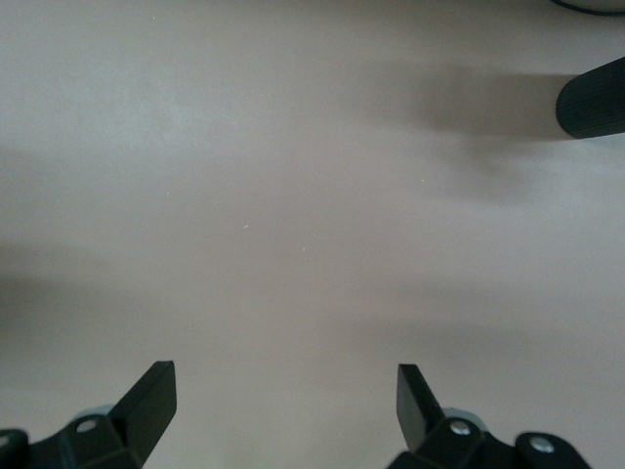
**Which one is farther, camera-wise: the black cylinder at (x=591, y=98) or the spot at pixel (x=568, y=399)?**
It's the spot at pixel (x=568, y=399).

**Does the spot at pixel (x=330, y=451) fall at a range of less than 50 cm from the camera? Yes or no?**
no

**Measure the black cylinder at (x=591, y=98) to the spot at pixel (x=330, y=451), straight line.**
About 67.2 cm, straight-line.

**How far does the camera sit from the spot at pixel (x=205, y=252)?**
It's roughly 59.9 cm from the lens.

